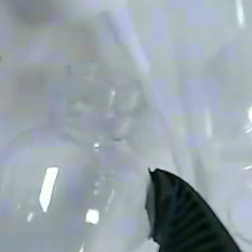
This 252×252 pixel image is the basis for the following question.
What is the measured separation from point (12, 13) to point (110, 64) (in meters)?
0.027

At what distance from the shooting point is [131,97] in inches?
4.90

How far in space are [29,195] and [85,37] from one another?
50 mm

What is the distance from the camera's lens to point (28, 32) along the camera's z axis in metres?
0.114

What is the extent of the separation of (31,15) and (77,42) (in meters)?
0.013

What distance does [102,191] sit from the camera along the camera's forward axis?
0.139m

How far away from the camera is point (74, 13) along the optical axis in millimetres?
111

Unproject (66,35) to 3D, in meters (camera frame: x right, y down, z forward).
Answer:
(-0.014, -0.022, 0.115)

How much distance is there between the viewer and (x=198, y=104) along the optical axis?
0.126 metres

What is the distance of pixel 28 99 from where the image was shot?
120 mm

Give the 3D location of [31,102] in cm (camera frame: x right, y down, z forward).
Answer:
(-2.4, -0.6, 12.1)

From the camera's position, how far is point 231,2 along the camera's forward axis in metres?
0.114

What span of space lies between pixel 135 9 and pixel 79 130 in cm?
3.4

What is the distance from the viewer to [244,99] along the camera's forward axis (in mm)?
125

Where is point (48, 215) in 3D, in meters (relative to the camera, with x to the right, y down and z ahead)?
(-0.023, 0.026, 0.141)

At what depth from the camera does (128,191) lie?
0.459 feet

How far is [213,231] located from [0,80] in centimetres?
6.1

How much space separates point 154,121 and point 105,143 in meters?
0.014
